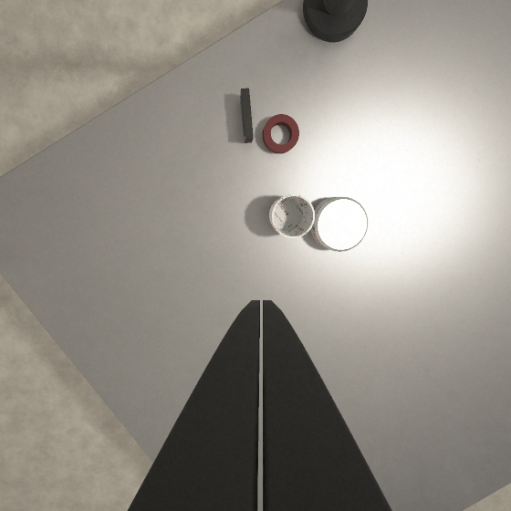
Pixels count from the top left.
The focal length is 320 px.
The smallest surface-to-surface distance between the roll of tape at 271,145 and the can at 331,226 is 9.5 cm.
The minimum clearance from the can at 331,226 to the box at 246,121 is 14.2 cm.
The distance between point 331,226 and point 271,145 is 15.2 cm.
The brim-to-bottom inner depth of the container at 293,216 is 5.2 cm.
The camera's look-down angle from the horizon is 79°.
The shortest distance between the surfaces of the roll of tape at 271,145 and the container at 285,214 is 6.4 cm.
